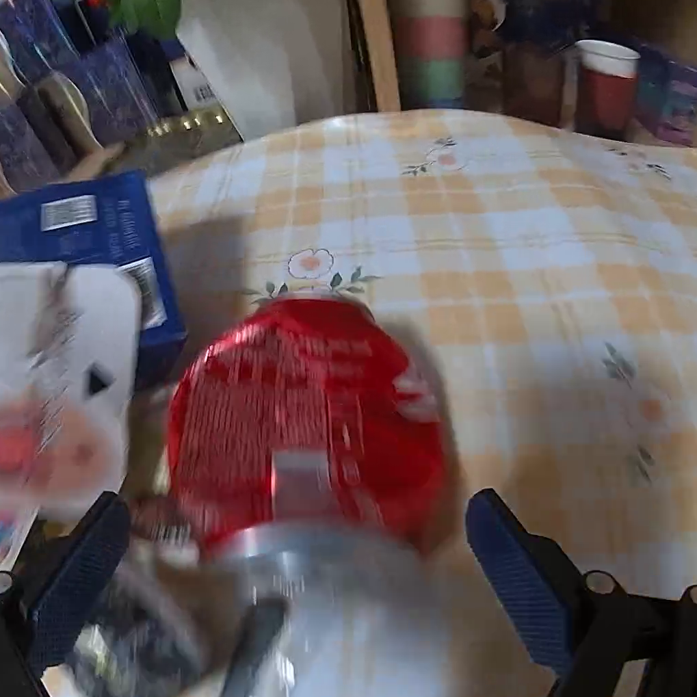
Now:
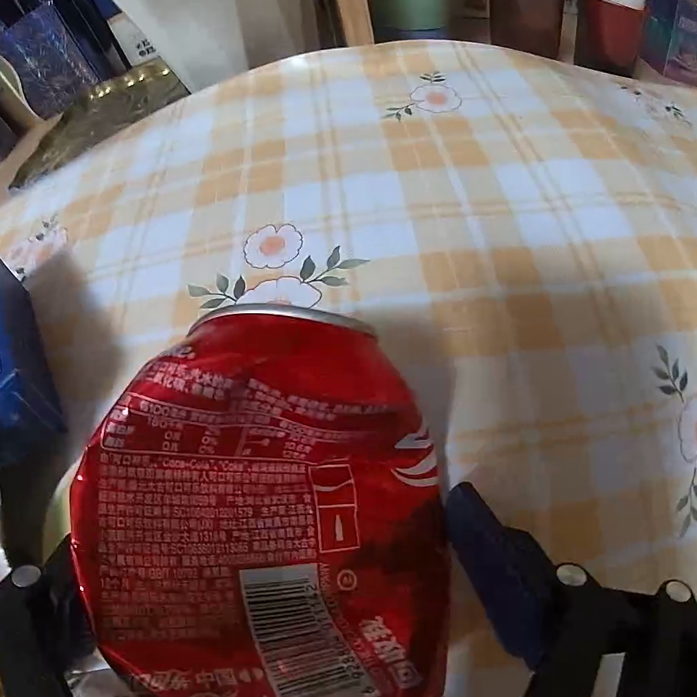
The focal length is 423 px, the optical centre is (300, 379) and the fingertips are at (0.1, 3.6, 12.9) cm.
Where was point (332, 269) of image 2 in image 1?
[355, 282]
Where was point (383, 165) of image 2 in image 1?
[399, 209]
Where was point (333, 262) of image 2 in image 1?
[356, 277]
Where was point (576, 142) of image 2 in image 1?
[556, 194]
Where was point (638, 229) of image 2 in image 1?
[599, 260]
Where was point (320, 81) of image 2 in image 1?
[354, 141]
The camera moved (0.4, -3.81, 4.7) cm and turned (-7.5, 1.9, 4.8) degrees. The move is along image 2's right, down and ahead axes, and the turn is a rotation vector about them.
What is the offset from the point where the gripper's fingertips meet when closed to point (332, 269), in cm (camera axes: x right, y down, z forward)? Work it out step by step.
In image 1: (355, 282)
Lens distortion: small
With the camera's turn undone = (355, 282) rotated by (7.5, -1.9, -4.8) degrees = (332, 218)
Disparity in y = 218 - 269 = -51 px
Pixels from centre = 218 - 379 = -161 px
Depth = (focal length * move down - pixels from centre * move ahead) / disparity = (423 * (-3.81) - (-161) * 4.7) / (-51) = (-1611.63 - (-756.7)) / (-51) = -854.93 / (-51) = 16.8 cm
Right of the camera = (x - centre x) * depth / focal length = (332 - 300) * 16.8 / 423 = 1.3 cm
Down from the camera = (y - centre y) * depth / focal length = (269 - 379) * 16.8 / 423 = -4.4 cm
From the fingertips = (right, down, depth) - fingertips = (1.3, -4.4, 16.8) - (0.1, 3.6, 12.9) = (1.2, -8.0, 3.9) cm
Between the fingers? no
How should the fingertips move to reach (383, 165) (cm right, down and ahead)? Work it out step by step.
In image 1: (399, 209)
Lens distortion: too large to triangulate
Depth by eye ~ 18.5 cm
Right of the camera ~ 4.1 cm
Down from the camera ~ -10.5 cm
From the fingertips = (right, down, depth) - fingertips = (4.1, -10.5, 18.5) - (0.1, 3.6, 12.9) = (4.0, -14.1, 5.6) cm
Between the fingers? no
